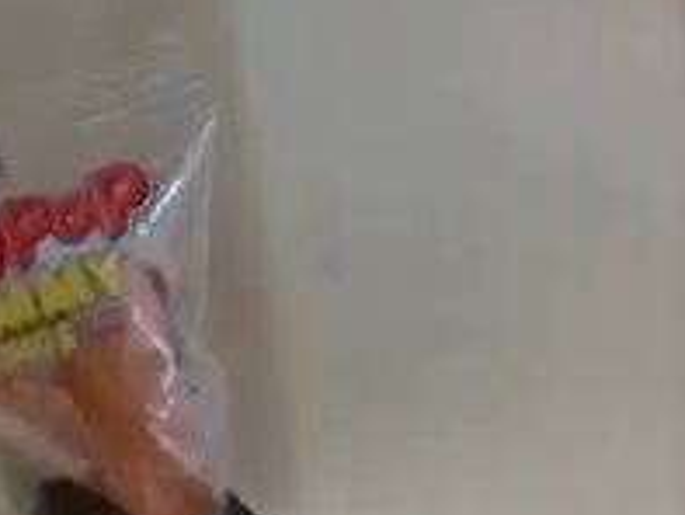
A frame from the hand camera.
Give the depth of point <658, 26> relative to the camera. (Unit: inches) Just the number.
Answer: 4.6
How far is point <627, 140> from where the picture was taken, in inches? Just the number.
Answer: 4.6
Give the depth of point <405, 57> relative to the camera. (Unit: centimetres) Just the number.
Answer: 11.0
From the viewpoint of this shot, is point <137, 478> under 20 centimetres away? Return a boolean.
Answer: true
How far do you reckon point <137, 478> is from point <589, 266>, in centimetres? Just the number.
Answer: 4.9
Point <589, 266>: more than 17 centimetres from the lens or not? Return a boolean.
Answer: false
